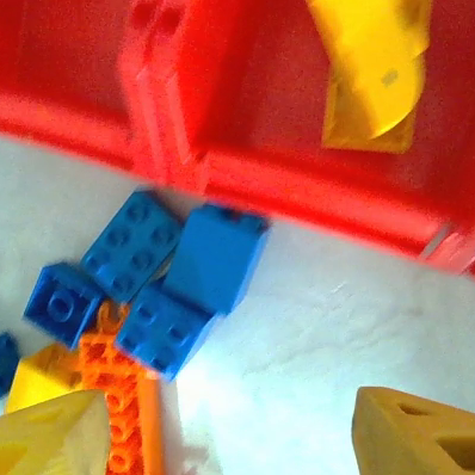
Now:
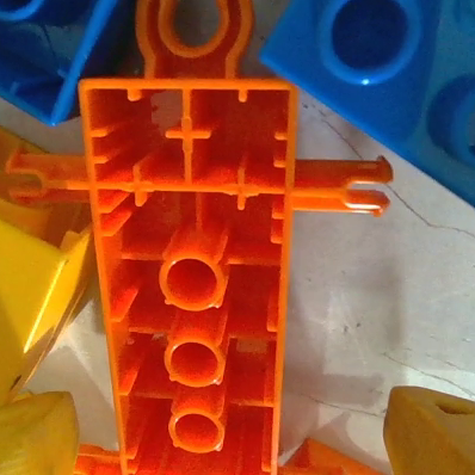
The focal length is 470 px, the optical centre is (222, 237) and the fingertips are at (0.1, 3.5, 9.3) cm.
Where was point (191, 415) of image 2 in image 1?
[115, 455]
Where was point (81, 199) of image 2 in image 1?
[79, 373]
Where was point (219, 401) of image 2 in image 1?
[125, 449]
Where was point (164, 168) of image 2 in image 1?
[102, 363]
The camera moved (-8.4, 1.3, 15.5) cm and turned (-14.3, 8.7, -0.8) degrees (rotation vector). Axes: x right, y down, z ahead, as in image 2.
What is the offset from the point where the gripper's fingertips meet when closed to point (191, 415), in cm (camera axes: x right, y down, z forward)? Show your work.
In image 1: (115, 455)
Lens distortion: small
With the camera's turn undone = (115, 455) rotated by (14.3, -8.7, 0.8) degrees = (46, 329)
Shift in x = 46 - 191 = -145 px
Pixels from centre = 46 - 222 = -176 px
Depth = (focal length * move right - pixels from centre * move ahead) / shift = (470 * (-8.4) - (-176) * 15.5) / (-145) = (-3948 - (-2728)) / (-145) = -1220 / (-145) = 8.4 cm
Right of the camera = (x - centre x) * depth / focal length = (191 - 222) * 8.4 / 470 = -0.6 cm
Down from the camera = (y - centre y) * depth / focal length = (415 - 237) * 8.4 / 470 = 3.2 cm
Offset = (right, down, depth) - fingertips = (-0.6, 3.2, 8.4) - (0.1, 3.5, 9.3) = (-0.7, -0.3, -0.9) cm
Between the fingers? yes
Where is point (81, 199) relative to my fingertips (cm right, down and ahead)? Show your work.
In image 1: (79, 373)
Lens distortion: small
With the camera's turn undone = (79, 373) rotated by (14.3, -8.7, 0.8) degrees = (3, 254)
Shift in x = 3 - 81 = -78 px
Pixels from centre = 3 - 222 = -219 px
Depth = (focal length * move right - pixels from centre * move ahead) / shift = (470 * (-8.4) - (-219) * 15.5) / (-78) = (-3948 - (-3394.5)) / (-78) = -553.5 / (-78) = 7.1 cm
Right of the camera = (x - centre x) * depth / focal length = (81 - 222) * 7.1 / 470 = -2.1 cm
Down from the camera = (y - centre y) * depth / focal length = (199 - 237) * 7.1 / 470 = -0.6 cm
Offset = (right, down, depth) - fingertips = (-2.1, -0.6, 7.1) - (0.1, 3.5, 9.3) = (-2.2, -4.1, -2.2) cm
Between the fingers? no
